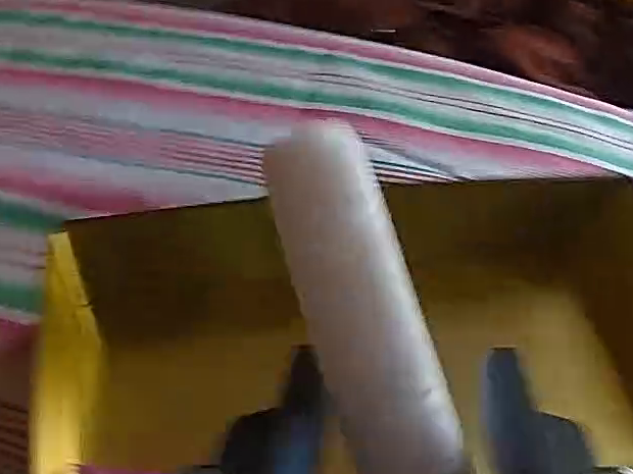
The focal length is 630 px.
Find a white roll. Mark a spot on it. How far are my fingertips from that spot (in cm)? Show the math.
Where the fingertips would meet: at (401, 363), depth ≈ 13.1 cm
White roll: at (364, 353), depth ≈ 10.2 cm
Ahead = object depth - fingertip depth = 10.2 - 13.1 = -2.9 cm
Right of the fingertips ≈ -0.6 cm
Down from the fingertips ≈ -0.9 cm
Straight-line distance = sqrt(ahead^2 + right^2 + down^2) = sqrt((-2.9)^2 + (-0.6)^2 + (-0.9)^2) = 3.1 cm
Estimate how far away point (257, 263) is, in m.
0.27
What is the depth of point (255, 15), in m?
0.64
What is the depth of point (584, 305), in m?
0.31
